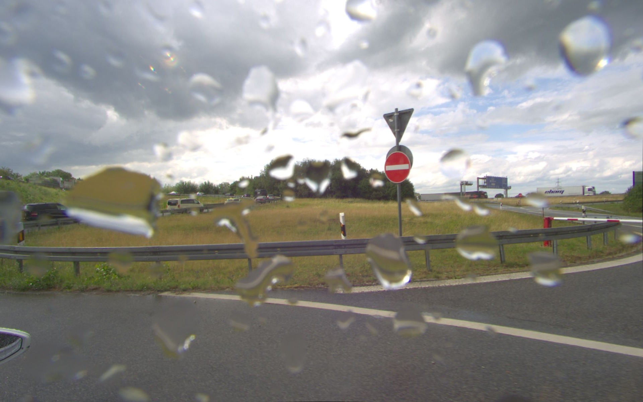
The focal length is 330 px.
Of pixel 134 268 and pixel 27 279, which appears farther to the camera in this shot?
pixel 134 268

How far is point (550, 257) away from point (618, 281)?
8.20 ft

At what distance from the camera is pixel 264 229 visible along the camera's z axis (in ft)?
90.7

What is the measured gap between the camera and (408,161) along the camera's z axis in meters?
7.88

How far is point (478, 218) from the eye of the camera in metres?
28.4

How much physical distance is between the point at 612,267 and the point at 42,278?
1244 cm

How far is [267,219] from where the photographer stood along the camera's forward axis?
32.8 m

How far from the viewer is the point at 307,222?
3089 centimetres

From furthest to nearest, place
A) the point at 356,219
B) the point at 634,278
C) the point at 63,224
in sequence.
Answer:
the point at 356,219 → the point at 63,224 → the point at 634,278

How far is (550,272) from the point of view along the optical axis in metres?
6.96

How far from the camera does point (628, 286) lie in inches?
229

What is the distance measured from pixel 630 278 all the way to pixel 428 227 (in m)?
19.5

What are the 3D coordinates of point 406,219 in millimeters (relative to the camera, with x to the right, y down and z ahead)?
(7552, 1058, 29304)

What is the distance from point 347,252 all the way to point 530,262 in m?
4.50

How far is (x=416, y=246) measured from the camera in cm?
745

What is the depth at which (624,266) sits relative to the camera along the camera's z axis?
7636 millimetres

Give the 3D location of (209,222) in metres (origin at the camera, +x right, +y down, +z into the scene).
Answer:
(-10.33, 1.32, 30.16)

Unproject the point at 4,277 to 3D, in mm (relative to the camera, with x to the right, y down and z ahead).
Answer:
(-7088, 1503, 7349)

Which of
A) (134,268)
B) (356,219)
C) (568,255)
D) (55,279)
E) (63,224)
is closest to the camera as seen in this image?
(55,279)

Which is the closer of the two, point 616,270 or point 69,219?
point 616,270

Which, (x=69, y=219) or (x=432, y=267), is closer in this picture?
(x=432, y=267)

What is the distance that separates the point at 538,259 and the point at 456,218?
23408 mm

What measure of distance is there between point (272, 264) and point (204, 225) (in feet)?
68.1
